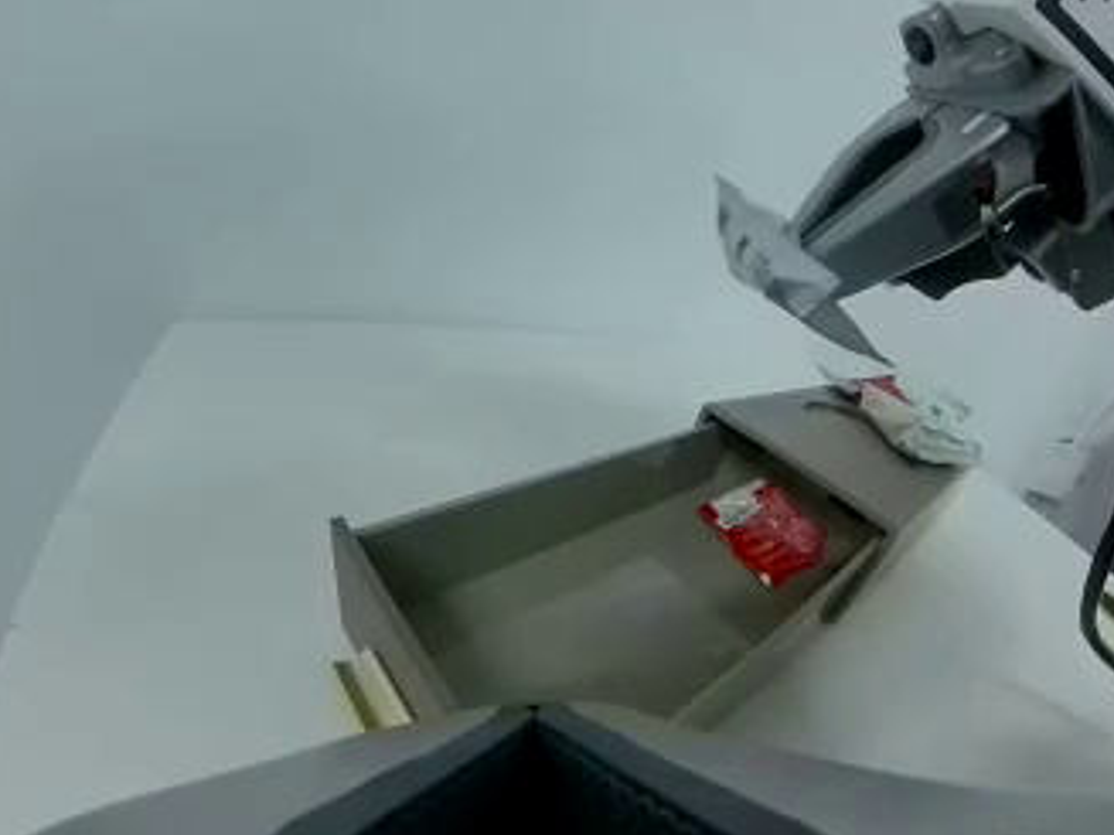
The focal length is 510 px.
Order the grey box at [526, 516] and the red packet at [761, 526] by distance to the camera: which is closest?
The grey box, it seems.
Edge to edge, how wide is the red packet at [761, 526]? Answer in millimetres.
Around 60 millimetres across.
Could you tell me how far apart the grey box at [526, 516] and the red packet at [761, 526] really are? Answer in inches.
They're about 5.3 inches apart.
